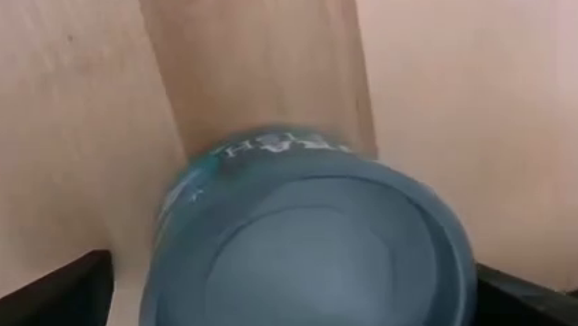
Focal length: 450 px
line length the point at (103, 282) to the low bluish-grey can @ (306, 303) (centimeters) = 5
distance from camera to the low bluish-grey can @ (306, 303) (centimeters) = 8
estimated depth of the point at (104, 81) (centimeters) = 9
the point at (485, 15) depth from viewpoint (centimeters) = 11
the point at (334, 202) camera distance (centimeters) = 8
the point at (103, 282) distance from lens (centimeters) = 9
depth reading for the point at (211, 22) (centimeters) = 9
